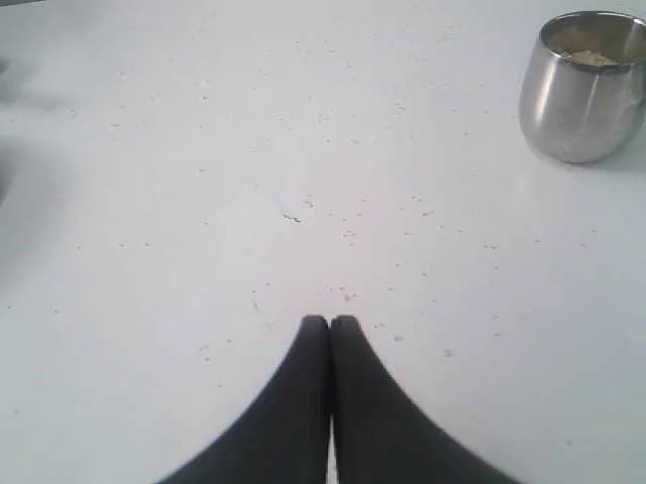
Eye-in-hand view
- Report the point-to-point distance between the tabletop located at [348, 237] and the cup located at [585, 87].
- 158 millimetres.
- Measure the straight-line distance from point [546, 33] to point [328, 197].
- 167 millimetres.
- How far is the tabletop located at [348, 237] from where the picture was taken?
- 301 millimetres.
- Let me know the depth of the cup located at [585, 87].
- 281 millimetres.
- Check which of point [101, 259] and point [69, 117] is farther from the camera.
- Point [69, 117].
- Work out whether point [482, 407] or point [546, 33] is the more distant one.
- Point [546, 33].
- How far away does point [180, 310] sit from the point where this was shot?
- 275 millimetres.
